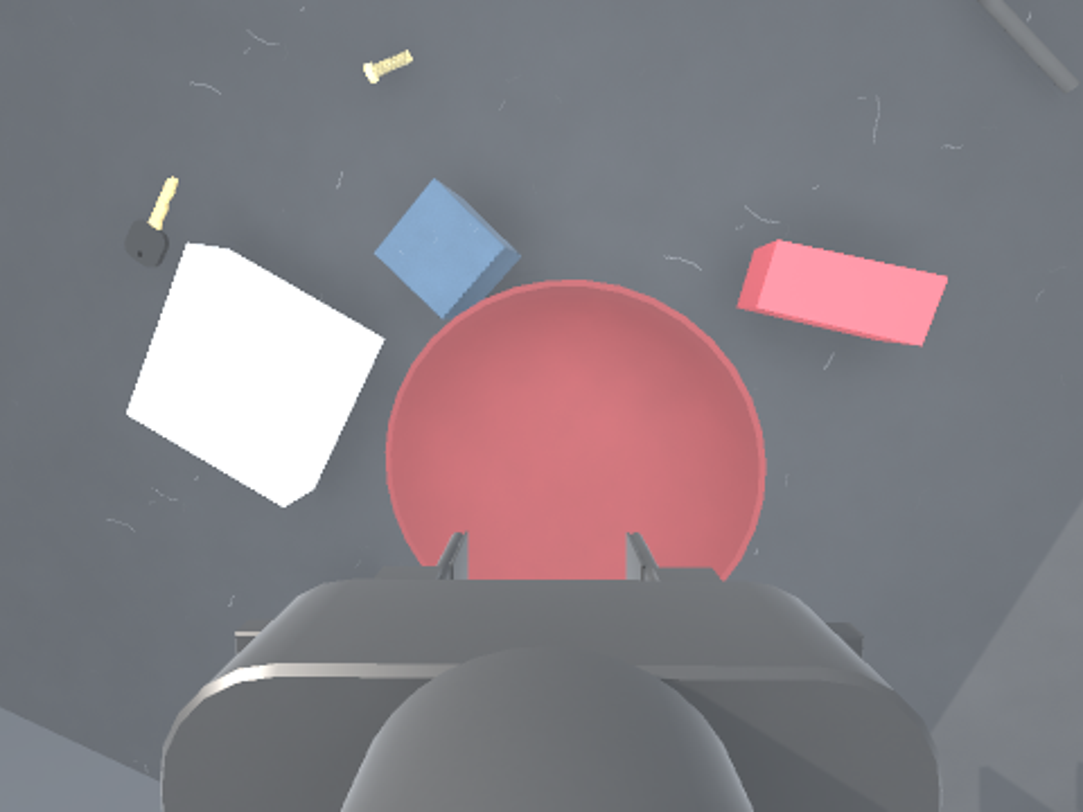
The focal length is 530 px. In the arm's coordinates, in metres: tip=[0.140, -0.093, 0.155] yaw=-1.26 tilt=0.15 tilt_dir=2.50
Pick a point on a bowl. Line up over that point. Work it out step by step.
Bowl: pixel (574, 438)
Where the gripper would land: (581, 436)
Offset right in the image: about -0.005 m
Offset up in the image: about -0.002 m
Image right, in the arm's axes = (cos(yaw), sin(yaw)) = (cos(-1.26), sin(-1.26)) = (0.306, -0.952)
Image up, in the arm's axes = (-sin(yaw), cos(yaw)) = (0.952, 0.306)
Move = offset right * image right + offset up * image up = -0.005 * (0.306, -0.952) + (-0.002) * (0.952, 0.306) = (-0.003, 0.004) m
Target = tip + move = (0.140, -0.093) + (-0.003, 0.004) = (0.137, -0.089) m
Length of the move = sqrt((-0.003)^2 + 0.004^2) = 0.005 m
Lined up before moving (within 0.02 m)? 0.005 < 0.02, so yes
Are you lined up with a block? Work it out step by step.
Block: pixel (842, 292)
Where the gripper would land: (581, 436)
Offset right in the image: about 0.124 m
Offset up in the image: about 0.083 m
Image right, in the arm's axes = (cos(yaw), sin(yaw)) = (cos(-1.26), sin(-1.26)) = (0.306, -0.952)
Image up, in the arm's axes = (-sin(yaw), cos(yaw)) = (0.952, 0.306)
Move = offset right * image right + offset up * image up = 0.124 * (0.306, -0.952) + 0.083 * (0.952, 0.306) = (0.117, -0.093) m
Target = tip + move = (0.140, -0.093) + (0.117, -0.093) = (0.257, -0.186) m
Length of the move = sqrt(0.117^2 + (-0.093)^2) = 0.149 m
Lined up (within 0.02 m)? 0.149 >= 0.02, so no
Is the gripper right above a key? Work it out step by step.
Key: pixel (150, 233)
Where the gripper would land: (581, 436)
Offset right in the image: about -0.276 m
Offset up in the image: about 0.123 m
Image right, in the arm's axes = (cos(yaw), sin(yaw)) = (cos(-1.26), sin(-1.26)) = (0.306, -0.952)
Image up, in the arm's axes = (-sin(yaw), cos(yaw)) = (0.952, 0.306)
Move = offset right * image right + offset up * image up = -0.276 * (0.306, -0.952) + 0.123 * (0.952, 0.306) = (0.033, 0.300) m
Target = tip + move = (0.140, -0.093) + (0.033, 0.300) = (0.173, 0.207) m
Length of the move = sqrt(0.033^2 + 0.300^2) = 0.302 m
Lined up (within 0.02 m)? 0.302 >= 0.02, so no
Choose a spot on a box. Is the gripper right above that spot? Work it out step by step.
Box: pixel (251, 373)
Where the gripper would land: (581, 436)
Offset right in the image: about -0.191 m
Offset up in the image: about 0.039 m
Image right, in the arm's axes = (cos(yaw), sin(yaw)) = (cos(-1.26), sin(-1.26)) = (0.306, -0.952)
Image up, in the arm's axes = (-sin(yaw), cos(yaw)) = (0.952, 0.306)
Move = offset right * image right + offset up * image up = -0.191 * (0.306, -0.952) + 0.039 * (0.952, 0.306) = (-0.021, 0.194) m
Target = tip + move = (0.140, -0.093) + (-0.021, 0.194) = (0.119, 0.101) m
Length of the move = sqrt((-0.021)^2 + 0.194^2) = 0.195 m
Lined up (within 0.02 m)? 0.195 >= 0.02, so no
